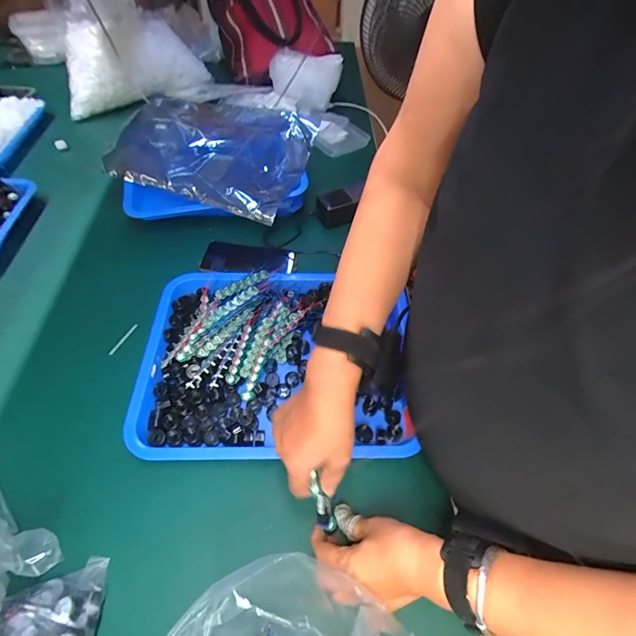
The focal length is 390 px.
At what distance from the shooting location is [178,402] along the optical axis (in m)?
0.521

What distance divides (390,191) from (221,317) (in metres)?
0.323

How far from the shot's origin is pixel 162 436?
490 millimetres

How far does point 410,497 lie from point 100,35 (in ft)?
3.411

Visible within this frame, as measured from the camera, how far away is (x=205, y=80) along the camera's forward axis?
1.017m

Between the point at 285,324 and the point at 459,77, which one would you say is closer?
the point at 459,77

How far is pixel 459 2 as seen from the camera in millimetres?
245

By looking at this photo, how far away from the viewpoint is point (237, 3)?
38.72 inches

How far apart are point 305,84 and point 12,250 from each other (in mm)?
715

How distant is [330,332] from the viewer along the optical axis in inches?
15.14

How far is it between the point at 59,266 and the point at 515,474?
0.860 meters

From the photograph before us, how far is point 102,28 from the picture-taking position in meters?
0.807

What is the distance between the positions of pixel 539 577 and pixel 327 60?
3.421 feet

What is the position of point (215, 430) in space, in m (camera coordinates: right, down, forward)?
(-0.135, 0.148, 0.506)

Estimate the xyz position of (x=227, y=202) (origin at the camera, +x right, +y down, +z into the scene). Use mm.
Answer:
(-154, -196, 654)

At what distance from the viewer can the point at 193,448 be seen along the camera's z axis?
47.0cm

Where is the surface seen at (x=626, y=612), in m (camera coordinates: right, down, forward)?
(0.180, 0.172, 0.225)

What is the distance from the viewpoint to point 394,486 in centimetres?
48.8

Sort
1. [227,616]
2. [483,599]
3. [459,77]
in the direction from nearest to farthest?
[459,77] < [483,599] < [227,616]

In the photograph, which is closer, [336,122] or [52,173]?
[52,173]

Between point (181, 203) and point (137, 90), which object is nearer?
point (181, 203)

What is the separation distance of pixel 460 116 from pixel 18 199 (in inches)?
30.78

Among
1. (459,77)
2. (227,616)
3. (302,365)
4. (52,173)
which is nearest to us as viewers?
(459,77)
